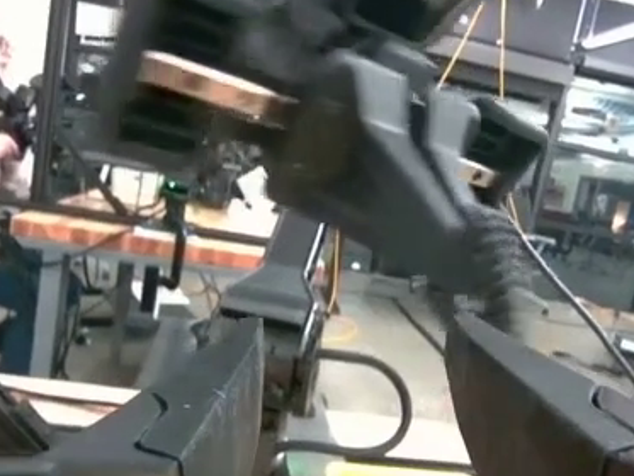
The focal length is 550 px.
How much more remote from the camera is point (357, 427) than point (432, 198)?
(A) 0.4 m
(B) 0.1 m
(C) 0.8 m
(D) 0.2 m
(A)
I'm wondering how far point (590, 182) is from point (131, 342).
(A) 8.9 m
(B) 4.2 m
(B)
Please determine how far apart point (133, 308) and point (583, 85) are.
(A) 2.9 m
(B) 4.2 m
(B)
